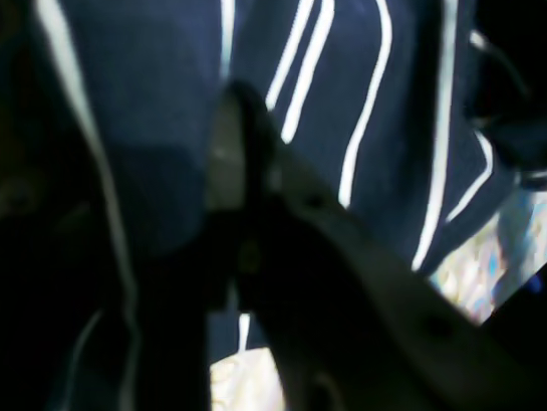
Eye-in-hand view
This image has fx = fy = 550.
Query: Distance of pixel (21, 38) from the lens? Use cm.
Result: ~10.1 cm.
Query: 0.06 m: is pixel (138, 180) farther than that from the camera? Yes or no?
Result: Yes.
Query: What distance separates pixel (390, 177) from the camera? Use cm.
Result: ~19.8 cm.
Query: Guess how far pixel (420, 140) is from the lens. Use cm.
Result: ~20.3 cm.
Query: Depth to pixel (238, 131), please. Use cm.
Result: ~10.2 cm.
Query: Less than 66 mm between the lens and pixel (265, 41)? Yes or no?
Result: No.
